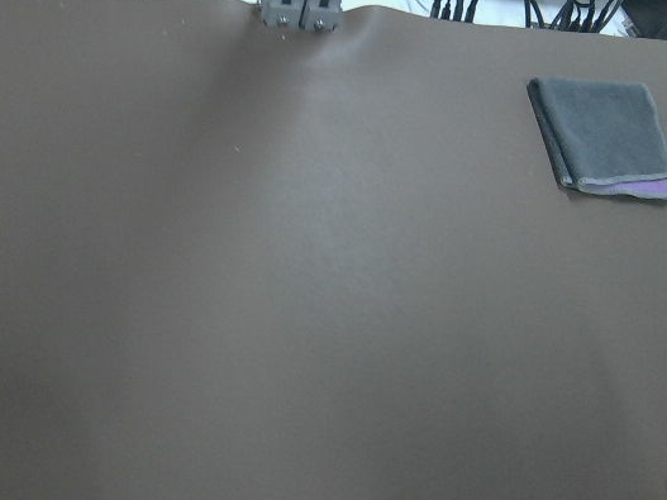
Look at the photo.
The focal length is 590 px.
the spot at pixel (x=167, y=356) z-depth: 365 mm.
the spot at pixel (x=211, y=301) depth from viewpoint: 388 mm.
larger camera distance the spot at pixel (x=301, y=280) or the spot at pixel (x=432, y=24): The spot at pixel (x=432, y=24).
lens-to-spot at pixel (x=491, y=499) distance: 377 mm.
the spot at pixel (x=665, y=131) camera range: 581 mm.
camera-to-spot at pixel (x=229, y=13) distance: 505 mm.
the spot at pixel (x=665, y=131) distance from the spot at pixel (x=491, y=499): 408 mm.
